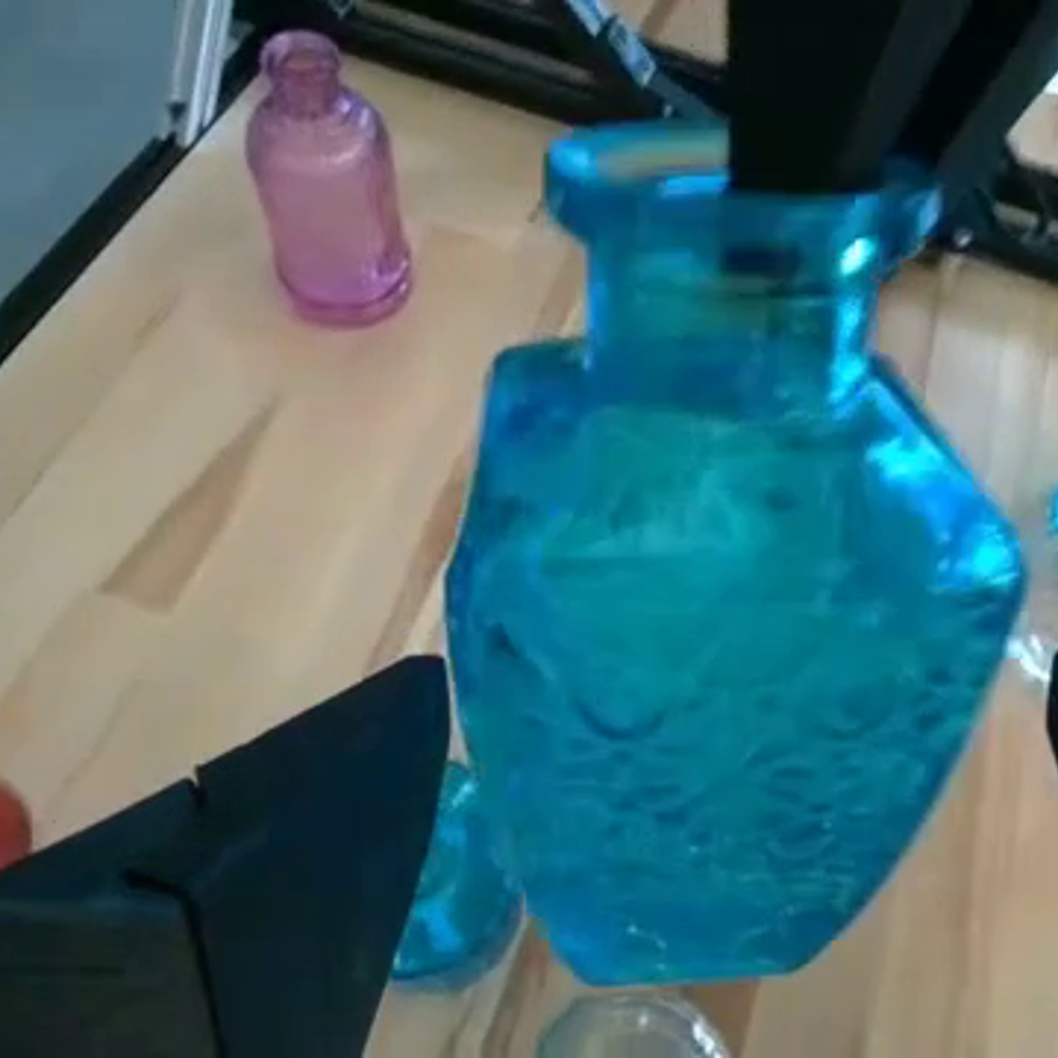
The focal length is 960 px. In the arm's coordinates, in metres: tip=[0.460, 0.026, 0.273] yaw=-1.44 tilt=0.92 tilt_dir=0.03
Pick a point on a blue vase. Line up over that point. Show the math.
Blue vase: pixel (739, 568)
Spot straight below the gripper: (755, 690)
Error right in the picture ≈ -0.007 m
Error up in the picture ≈ 0.003 m
Picture right, in the arm's axes = (cos(yaw), sin(yaw)) = (cos(-1.44), sin(-1.44)) = (0.130, -0.991)
Picture up, in the arm's axes = (-sin(yaw), cos(yaw)) = (0.991, 0.130)
Move = error right × picture right + error up × picture up = -0.007 × (0.130, -0.991) + 0.003 × (0.991, 0.130) = (0.002, 0.007) m
Target = tip + move = (0.460, 0.026) + (0.002, 0.007) = (0.462, 0.033) m
Distance to move = √(0.002² + 0.007²) = 0.007 m
Lined up before moving (within 0.02 m)? 0.007 < 0.02, so yes
